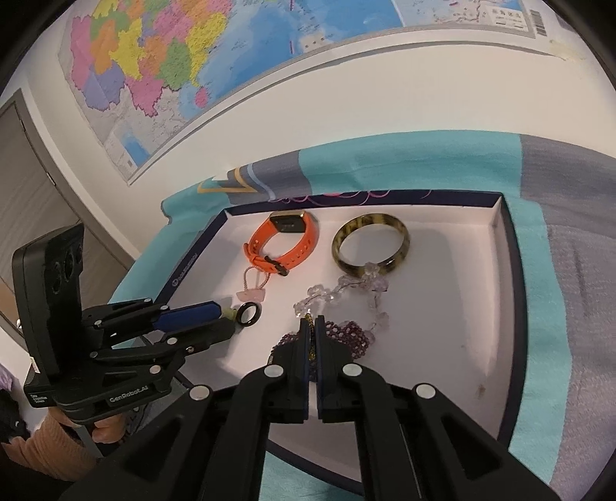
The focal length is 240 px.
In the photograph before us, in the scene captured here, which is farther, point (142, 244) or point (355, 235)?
point (142, 244)

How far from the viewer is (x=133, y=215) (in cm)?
73.4

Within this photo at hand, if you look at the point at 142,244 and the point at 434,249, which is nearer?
the point at 434,249

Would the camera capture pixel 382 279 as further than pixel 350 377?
Yes

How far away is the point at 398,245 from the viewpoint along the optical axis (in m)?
0.170

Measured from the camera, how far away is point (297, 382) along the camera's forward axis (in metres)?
0.076

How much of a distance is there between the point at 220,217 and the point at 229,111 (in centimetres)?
15.4

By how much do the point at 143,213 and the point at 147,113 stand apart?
48.6cm

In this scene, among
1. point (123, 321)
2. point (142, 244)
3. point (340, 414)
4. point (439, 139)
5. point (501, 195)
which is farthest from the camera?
point (142, 244)

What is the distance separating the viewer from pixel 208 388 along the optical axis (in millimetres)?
66

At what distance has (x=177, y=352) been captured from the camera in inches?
5.00

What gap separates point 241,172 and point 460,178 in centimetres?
29.2

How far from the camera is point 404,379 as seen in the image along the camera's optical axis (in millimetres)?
111

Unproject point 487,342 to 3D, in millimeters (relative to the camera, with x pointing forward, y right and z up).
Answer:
(100, 100, -42)

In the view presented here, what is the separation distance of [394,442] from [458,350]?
86mm

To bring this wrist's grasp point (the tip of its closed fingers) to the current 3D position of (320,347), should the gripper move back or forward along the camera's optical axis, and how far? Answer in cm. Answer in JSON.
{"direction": "back", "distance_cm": 3.4}

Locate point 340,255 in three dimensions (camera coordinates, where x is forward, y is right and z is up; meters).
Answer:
(0.188, 0.025, 0.009)

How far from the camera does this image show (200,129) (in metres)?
0.303

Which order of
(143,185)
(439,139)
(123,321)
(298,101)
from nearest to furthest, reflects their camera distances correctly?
(123,321) → (439,139) → (298,101) → (143,185)

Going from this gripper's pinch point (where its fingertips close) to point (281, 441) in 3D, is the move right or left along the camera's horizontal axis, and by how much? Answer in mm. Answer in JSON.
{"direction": "left", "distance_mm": 18}

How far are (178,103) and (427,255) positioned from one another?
40.3 cm

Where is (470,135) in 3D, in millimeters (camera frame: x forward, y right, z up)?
(163, 156, 127)

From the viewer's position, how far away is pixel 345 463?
0.091 meters

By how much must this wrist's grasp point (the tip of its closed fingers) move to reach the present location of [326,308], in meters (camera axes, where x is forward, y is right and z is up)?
(0.031, 0.011, 0.008)

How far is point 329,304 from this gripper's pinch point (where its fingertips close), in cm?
3.6

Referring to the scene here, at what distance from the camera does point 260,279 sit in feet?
0.688

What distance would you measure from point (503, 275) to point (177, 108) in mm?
460
